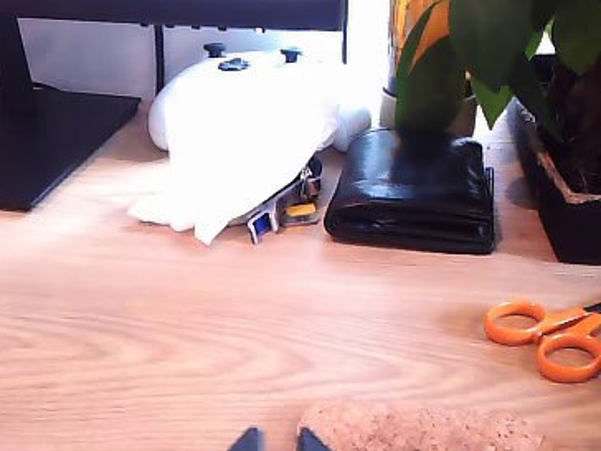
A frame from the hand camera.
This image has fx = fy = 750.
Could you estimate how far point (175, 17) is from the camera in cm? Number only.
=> 41.6
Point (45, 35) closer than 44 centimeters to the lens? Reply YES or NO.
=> NO.
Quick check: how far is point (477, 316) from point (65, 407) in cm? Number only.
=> 19.6
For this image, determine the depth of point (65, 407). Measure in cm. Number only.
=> 31.3
